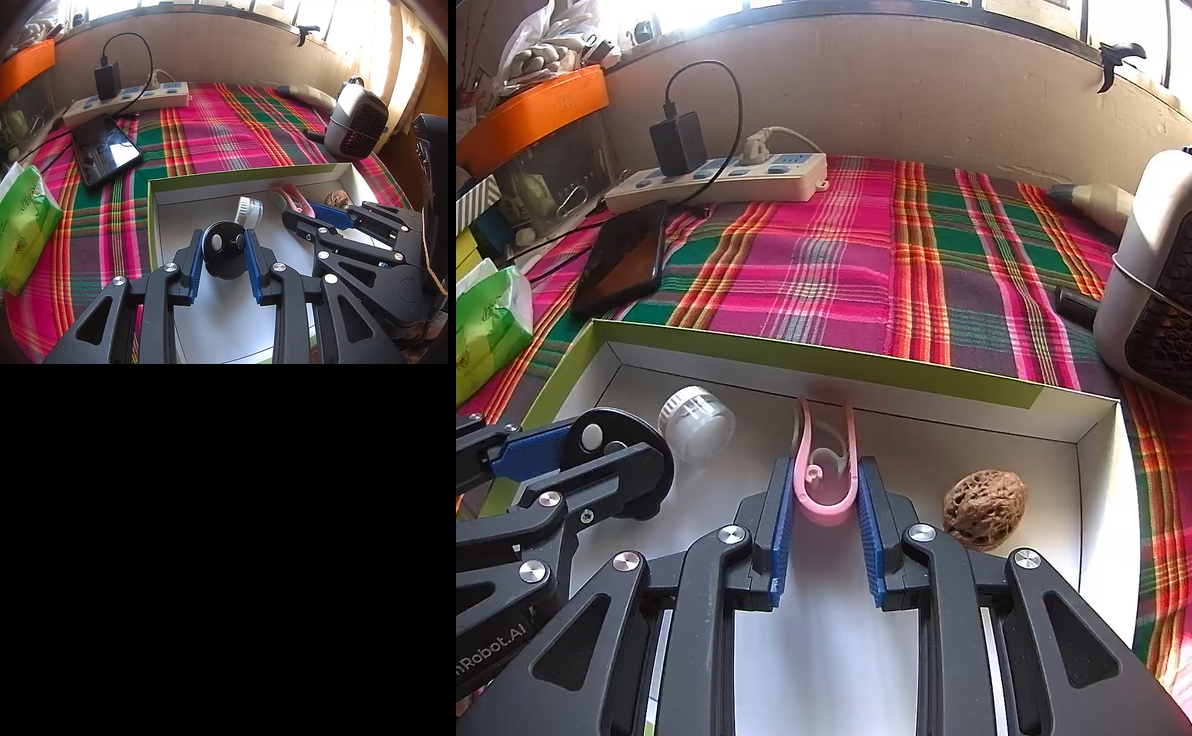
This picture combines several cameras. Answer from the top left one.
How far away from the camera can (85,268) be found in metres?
0.100

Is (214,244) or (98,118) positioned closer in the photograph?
(214,244)

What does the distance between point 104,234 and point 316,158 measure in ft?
0.937

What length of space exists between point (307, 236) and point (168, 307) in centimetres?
10.7

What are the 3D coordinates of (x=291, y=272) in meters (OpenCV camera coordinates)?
(0.033, 0.040, 0.072)

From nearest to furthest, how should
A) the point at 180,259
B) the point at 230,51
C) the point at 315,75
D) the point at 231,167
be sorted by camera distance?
the point at 180,259, the point at 231,167, the point at 230,51, the point at 315,75

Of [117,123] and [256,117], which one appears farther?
[256,117]

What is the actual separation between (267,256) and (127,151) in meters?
0.179

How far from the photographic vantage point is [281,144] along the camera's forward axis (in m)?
0.239

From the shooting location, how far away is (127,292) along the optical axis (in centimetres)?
5.9

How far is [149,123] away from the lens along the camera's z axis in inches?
8.82

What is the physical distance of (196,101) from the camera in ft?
0.952

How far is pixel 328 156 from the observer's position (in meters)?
0.244

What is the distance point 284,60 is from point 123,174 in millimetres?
508

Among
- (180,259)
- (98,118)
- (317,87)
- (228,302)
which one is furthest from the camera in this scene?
(317,87)

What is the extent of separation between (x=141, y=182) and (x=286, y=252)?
0.154 meters

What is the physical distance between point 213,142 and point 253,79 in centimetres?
33.8

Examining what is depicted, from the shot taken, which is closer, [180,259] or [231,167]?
[180,259]

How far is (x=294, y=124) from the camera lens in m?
0.296

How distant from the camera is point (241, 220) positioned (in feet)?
0.420

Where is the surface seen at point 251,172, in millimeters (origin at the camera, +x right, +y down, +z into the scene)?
(24, -16, 146)

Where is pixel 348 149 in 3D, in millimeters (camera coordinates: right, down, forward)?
(208, -67, 227)

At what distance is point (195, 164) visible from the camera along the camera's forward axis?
0.187 metres
